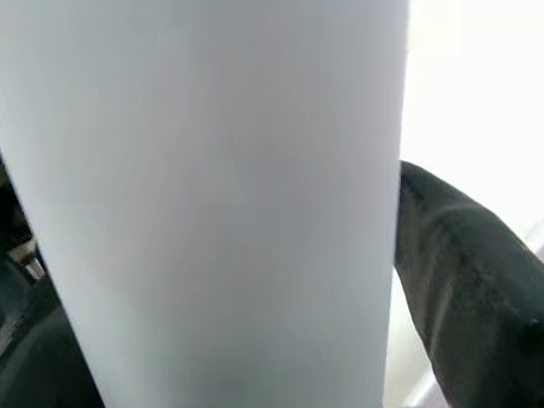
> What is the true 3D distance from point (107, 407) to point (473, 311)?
2 inches
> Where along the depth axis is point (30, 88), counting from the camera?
2 inches
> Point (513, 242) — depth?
3 inches
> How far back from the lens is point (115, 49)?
2 inches
